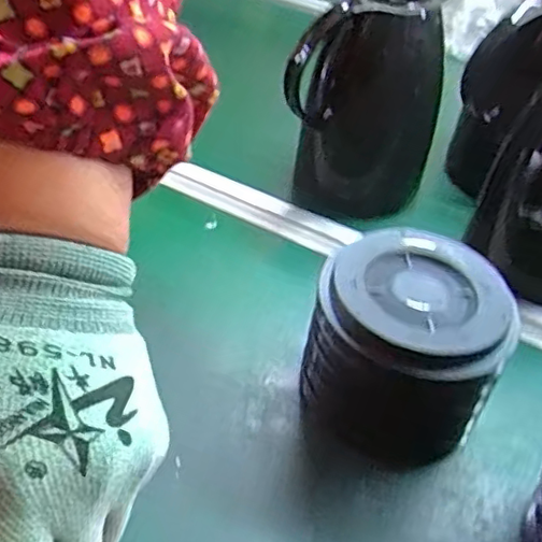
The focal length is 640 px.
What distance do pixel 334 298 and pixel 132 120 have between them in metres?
0.220

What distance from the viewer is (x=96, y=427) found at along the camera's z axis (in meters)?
0.182

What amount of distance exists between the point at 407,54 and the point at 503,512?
41.7 cm

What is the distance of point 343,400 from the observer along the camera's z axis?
0.452m

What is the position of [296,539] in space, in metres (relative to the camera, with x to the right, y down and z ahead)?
(0.014, 0.158, 0.396)

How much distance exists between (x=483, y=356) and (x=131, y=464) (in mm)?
250

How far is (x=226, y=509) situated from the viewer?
40.0 cm

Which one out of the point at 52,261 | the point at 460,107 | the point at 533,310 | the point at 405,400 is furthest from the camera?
the point at 460,107

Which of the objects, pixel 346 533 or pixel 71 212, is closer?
pixel 71 212

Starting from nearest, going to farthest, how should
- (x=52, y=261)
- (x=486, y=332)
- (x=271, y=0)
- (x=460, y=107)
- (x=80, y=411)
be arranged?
(x=80, y=411) → (x=52, y=261) → (x=486, y=332) → (x=460, y=107) → (x=271, y=0)

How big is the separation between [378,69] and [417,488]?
41.0cm

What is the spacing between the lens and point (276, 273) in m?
0.568

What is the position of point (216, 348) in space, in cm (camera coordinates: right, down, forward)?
(-4.3, 6.0, 50.4)

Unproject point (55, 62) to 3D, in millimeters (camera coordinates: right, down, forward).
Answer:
(-62, -60, 176)

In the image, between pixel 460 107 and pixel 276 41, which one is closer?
pixel 460 107

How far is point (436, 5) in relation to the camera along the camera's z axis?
21.85 inches

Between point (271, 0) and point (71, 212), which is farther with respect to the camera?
point (271, 0)

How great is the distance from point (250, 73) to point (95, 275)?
74.0 centimetres

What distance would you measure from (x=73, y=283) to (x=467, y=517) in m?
0.317

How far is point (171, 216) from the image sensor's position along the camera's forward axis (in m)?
0.603

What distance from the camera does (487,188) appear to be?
628 mm

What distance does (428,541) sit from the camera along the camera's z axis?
406mm

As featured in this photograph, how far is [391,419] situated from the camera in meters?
0.444
